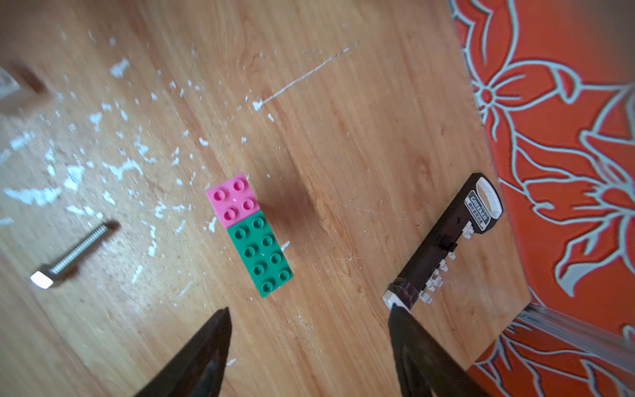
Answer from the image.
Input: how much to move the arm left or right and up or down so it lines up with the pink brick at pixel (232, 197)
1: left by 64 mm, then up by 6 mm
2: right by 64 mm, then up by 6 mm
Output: 1
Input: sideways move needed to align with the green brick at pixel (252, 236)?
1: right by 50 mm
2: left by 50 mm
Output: 2
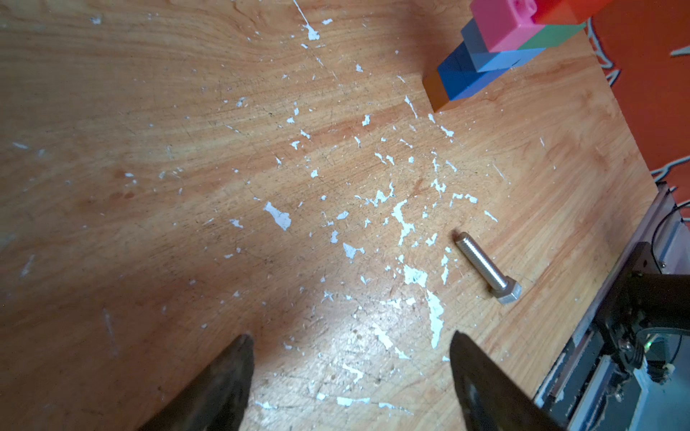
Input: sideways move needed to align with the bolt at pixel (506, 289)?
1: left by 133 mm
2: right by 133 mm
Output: 2
